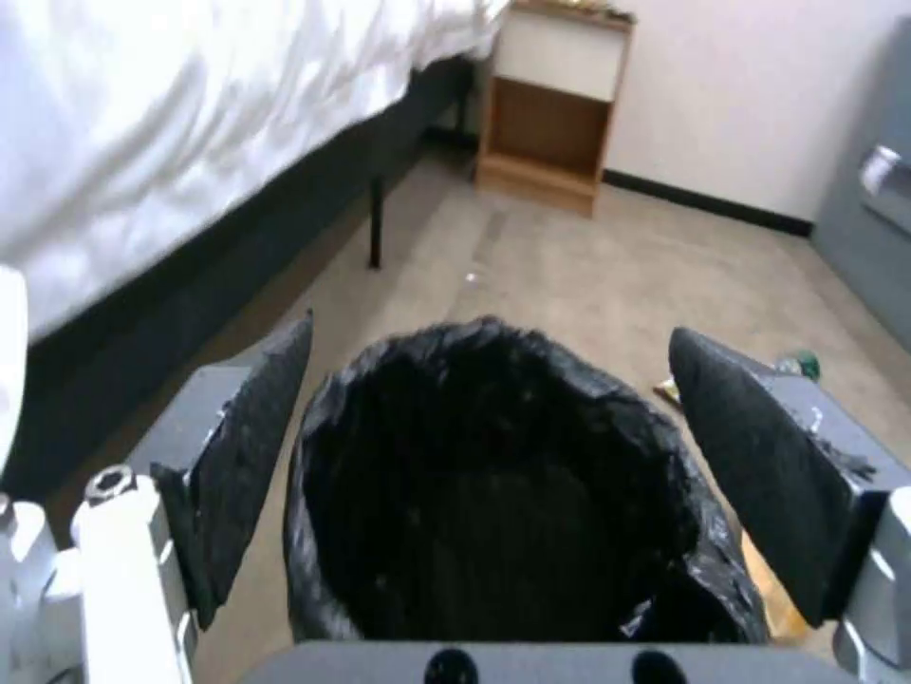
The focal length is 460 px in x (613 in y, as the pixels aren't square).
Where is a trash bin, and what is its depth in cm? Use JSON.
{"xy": [489, 490], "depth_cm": 40.2}
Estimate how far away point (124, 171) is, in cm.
27.5
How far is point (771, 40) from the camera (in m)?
1.563
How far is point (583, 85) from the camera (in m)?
1.393
